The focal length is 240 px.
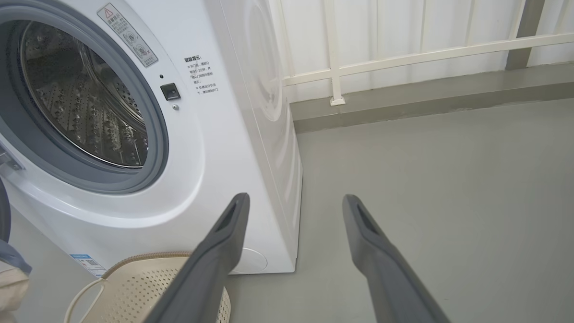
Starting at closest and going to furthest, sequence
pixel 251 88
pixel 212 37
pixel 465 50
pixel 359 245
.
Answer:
1. pixel 359 245
2. pixel 212 37
3. pixel 251 88
4. pixel 465 50

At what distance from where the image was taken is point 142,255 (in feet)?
1.723

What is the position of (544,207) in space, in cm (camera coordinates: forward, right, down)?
(54.2, 62.2, 11.0)

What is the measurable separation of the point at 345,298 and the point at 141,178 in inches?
18.18

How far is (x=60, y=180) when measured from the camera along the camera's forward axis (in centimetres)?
46.2

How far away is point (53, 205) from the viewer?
481mm

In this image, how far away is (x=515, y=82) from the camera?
968 millimetres

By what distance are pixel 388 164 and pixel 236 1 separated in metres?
0.683

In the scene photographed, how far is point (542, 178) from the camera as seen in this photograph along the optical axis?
2.002 feet

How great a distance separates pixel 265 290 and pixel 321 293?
0.127 meters

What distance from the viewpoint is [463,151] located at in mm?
782

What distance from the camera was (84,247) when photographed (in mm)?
557

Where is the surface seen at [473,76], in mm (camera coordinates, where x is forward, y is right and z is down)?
(1113, 897, -411)

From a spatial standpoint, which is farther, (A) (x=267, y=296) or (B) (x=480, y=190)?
(B) (x=480, y=190)

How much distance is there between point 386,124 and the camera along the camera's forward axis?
1.044m

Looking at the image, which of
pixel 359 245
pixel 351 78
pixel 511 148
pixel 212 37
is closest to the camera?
pixel 359 245

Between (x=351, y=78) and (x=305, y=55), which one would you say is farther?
(x=351, y=78)

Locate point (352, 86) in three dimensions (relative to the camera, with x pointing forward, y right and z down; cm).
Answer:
(124.4, 34.2, -39.5)

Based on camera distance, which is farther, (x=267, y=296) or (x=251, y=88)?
(x=267, y=296)

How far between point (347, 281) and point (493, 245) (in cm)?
32.8

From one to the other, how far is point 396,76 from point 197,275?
4.426 ft

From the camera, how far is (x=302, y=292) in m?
0.518

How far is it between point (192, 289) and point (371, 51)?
1.201 metres
